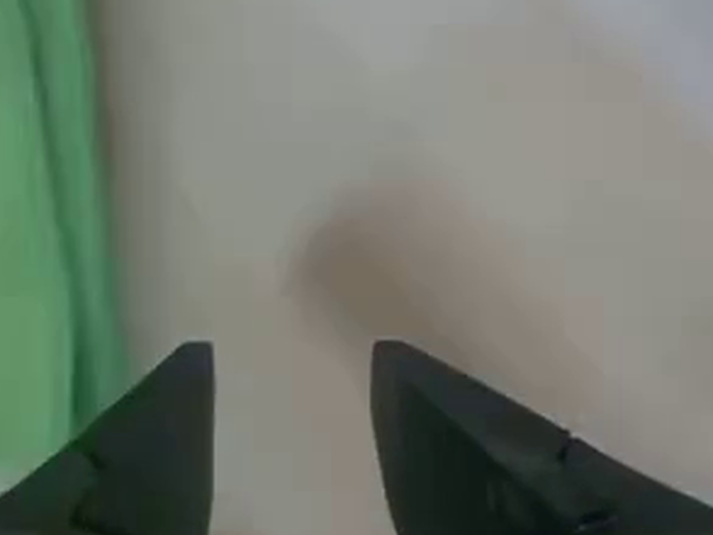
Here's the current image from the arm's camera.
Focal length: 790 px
Q1. Does the camera see point (400, 521) at a greater distance than point (256, 108)?
A1. No.

Q2. How far is point (390, 125) from me, looking through this camera? Reply in plain English.
A2. Somewhere near 178 mm.

Q3. Not the pixel distance, the real one: how far is point (186, 200) from point (400, 521)? Reply in plain English.
A3. About 109 mm, straight-line.

Q4. How far into the scene is point (232, 436), counting from the camera? Reply in plain English.
A4. 194 mm from the camera.

Q5. What is the depth value of point (32, 23)? Reply in plain English.
A5. 178 mm.

Q6. Could you estimate how far point (178, 254) is from the camera? Reply in plain English.
A6. Somewhere near 187 mm.

Q7. How far from the camera would you say point (186, 200) is? Reply in plain English.
A7. Depth: 185 mm.

Q8. If you stretched a string from point (32, 23) straight to point (178, 254), how long would it be? Reply in plain English.
A8. It comes to 66 mm.

